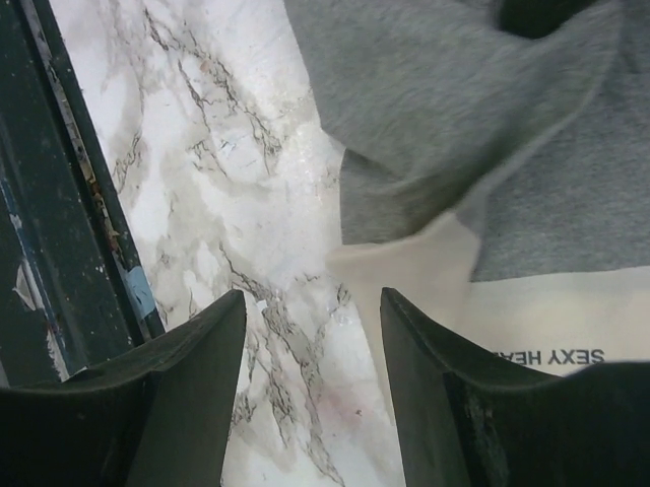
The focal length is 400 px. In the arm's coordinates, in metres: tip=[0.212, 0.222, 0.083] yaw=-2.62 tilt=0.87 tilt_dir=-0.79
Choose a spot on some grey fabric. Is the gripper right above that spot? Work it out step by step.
Grey fabric: at (445, 106)
Where the gripper would land: (352, 277)
Error right in the image ~ 0.047 m
Error up in the image ~ 0.077 m
Image right, in the arm's axes = (cos(yaw), sin(yaw)) = (cos(-2.62), sin(-2.62)) = (-0.867, -0.498)
Image up, in the arm's axes = (-sin(yaw), cos(yaw)) = (0.498, -0.867)
Move = error right * image right + error up * image up = 0.047 * (-0.867, -0.498) + 0.077 * (0.498, -0.867) = (-0.002, -0.090) m
Target = tip + move = (0.212, 0.222) + (-0.002, -0.090) = (0.210, 0.132) m
Length of the move = sqrt((-0.002)**2 + (-0.090)**2) = 0.090 m
Lined up (within 0.02 m)? 0.090 >= 0.02, so no
